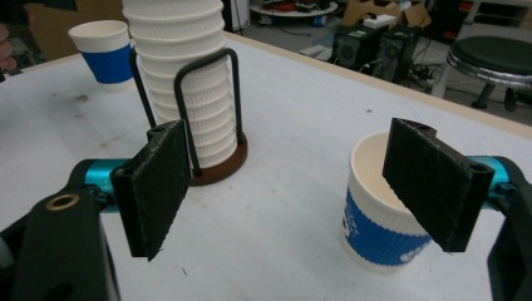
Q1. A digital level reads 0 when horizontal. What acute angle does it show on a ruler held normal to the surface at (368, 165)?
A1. 2 deg

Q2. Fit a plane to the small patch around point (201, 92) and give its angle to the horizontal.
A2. 90 deg

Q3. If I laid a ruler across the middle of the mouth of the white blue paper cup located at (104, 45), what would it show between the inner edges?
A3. 7.1 centimeters

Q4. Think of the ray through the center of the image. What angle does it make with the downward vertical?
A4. 49 deg

